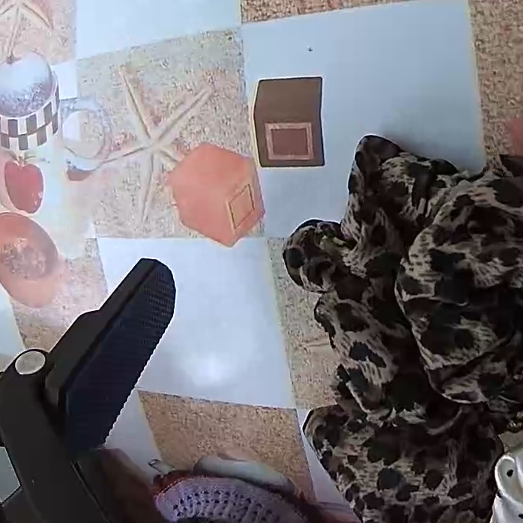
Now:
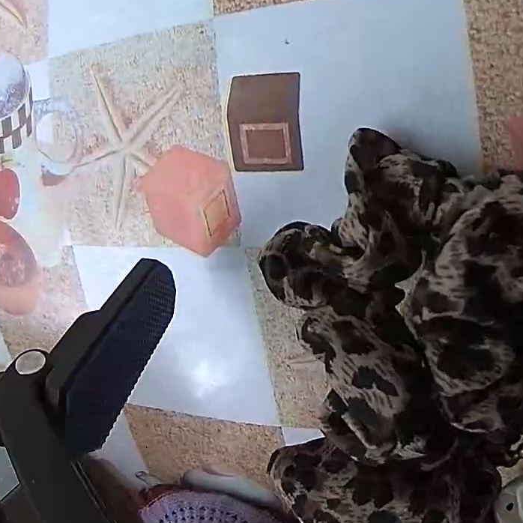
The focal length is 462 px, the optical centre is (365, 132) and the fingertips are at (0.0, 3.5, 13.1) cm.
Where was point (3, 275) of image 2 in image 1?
[22, 268]
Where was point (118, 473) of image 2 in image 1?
[131, 463]
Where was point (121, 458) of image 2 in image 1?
[134, 448]
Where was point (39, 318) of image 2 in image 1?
[58, 309]
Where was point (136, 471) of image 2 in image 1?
[150, 460]
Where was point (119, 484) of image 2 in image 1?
[131, 474]
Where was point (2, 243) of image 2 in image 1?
[23, 237]
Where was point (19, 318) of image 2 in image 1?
[37, 310]
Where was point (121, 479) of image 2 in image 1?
[134, 468]
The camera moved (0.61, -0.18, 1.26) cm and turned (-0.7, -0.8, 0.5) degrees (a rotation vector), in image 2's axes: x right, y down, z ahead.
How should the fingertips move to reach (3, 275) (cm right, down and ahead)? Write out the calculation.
Same point in image 1: (22, 268)
Lens distortion: too large to triangulate
Depth: about 13.7 cm
Right of the camera: about -14.7 cm
Down from the camera: about 5.8 cm
From the fingertips = (right, down, depth) - fingertips = (-14.7, 5.8, 13.7) - (0.0, 3.5, 13.1) = (-14.7, 2.3, 0.6) cm
Would the fingertips close on that exact spot? no
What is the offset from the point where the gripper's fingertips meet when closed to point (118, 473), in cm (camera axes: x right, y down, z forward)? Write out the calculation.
Same point in image 1: (131, 463)
Lens distortion: too large to triangulate
Depth: about 13.8 cm
Right of the camera: about -10.8 cm
Down from the camera: about 14.9 cm
From the fingertips = (right, down, depth) - fingertips = (-10.8, 14.9, 13.8) - (0.0, 3.5, 13.1) = (-10.8, 11.4, 0.7) cm
Would the fingertips close on that exact spot? no
